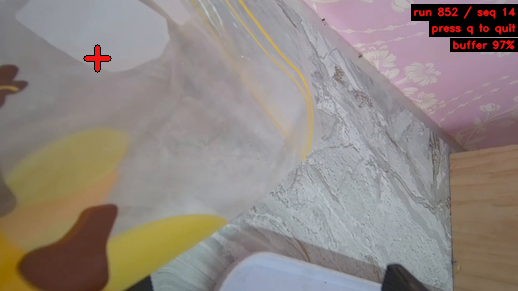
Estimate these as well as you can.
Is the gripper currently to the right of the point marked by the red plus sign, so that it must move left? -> yep
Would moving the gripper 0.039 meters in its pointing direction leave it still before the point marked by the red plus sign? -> yep
